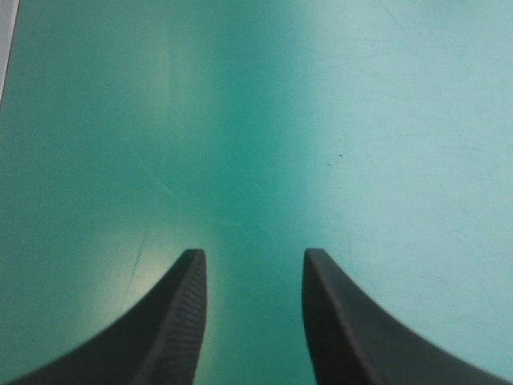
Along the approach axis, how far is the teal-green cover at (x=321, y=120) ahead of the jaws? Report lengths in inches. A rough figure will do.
11 inches
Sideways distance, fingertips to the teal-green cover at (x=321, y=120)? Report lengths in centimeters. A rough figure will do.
right: 6 centimeters
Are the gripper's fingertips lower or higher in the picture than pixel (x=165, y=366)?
higher
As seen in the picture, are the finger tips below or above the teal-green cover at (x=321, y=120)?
below
